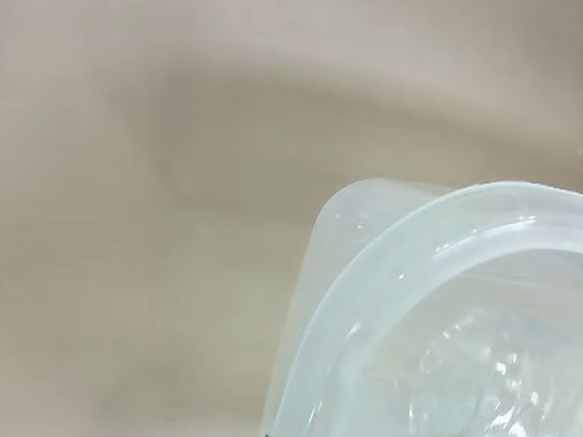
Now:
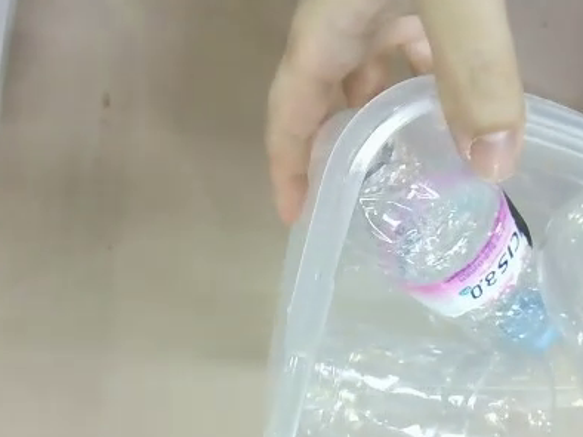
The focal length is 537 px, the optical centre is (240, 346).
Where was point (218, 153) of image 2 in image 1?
out of view
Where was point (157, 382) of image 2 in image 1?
[58, 148]
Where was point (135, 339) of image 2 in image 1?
[29, 86]
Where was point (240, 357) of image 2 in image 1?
[167, 111]
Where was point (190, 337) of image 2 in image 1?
[99, 80]
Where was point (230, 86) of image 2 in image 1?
out of view
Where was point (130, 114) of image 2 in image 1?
out of view
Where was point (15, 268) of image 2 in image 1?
out of view
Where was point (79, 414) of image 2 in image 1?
out of view
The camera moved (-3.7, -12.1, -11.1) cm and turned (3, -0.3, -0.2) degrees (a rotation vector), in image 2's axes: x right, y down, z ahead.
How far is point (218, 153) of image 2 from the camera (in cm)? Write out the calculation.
In image 1: out of view, so can't triangulate
Estimated depth ≈ 31.1 cm
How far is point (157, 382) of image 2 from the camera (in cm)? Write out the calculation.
In image 1: (58, 148)
Lens distortion: too large to triangulate
Estimated depth ≈ 38.6 cm
